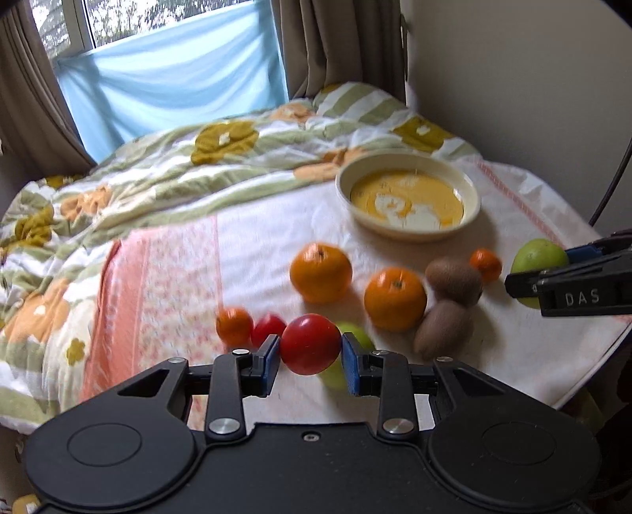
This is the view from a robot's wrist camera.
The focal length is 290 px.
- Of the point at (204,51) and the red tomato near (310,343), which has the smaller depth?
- The nearer one is the red tomato near (310,343).
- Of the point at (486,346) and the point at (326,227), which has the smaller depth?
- The nearer one is the point at (486,346).
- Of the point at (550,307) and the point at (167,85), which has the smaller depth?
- The nearer one is the point at (550,307).
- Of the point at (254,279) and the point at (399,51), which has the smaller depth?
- The nearer one is the point at (254,279).
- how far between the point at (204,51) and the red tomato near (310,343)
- It comes to 154.9 centimetres.
